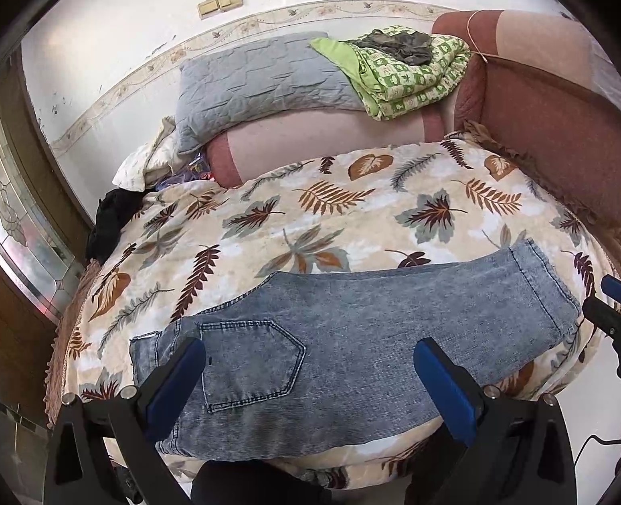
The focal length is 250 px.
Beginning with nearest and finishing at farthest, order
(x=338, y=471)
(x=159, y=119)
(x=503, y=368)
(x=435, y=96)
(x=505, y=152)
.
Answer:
(x=503, y=368) → (x=338, y=471) → (x=505, y=152) → (x=435, y=96) → (x=159, y=119)

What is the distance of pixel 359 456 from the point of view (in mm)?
203

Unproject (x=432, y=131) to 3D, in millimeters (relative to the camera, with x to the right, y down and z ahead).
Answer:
(410, -417, 689)

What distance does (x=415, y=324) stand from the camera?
10.47 inches

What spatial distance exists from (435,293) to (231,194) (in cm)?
60.1

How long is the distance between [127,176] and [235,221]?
20.69 inches

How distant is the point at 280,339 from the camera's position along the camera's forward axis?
0.285 meters

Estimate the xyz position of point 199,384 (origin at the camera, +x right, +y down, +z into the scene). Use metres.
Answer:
(-0.130, 0.152, 0.236)

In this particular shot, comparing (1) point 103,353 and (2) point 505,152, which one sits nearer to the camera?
(1) point 103,353

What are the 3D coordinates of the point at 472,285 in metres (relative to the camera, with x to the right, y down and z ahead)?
(0.218, 0.040, 0.278)

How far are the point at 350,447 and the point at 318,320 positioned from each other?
16.3 cm

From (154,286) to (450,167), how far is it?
753mm

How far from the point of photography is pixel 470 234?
370 millimetres

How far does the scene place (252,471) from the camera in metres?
0.185

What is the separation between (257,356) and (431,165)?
59.8 centimetres

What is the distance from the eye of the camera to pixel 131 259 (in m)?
0.507

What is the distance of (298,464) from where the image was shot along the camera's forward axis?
208 mm

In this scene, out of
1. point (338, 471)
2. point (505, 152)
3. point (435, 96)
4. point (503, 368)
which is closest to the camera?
point (503, 368)

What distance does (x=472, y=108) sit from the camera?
0.620 metres

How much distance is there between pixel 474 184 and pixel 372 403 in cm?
52.1

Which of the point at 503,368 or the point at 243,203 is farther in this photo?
the point at 243,203

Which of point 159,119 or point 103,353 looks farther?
point 159,119

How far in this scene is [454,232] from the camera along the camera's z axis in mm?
383
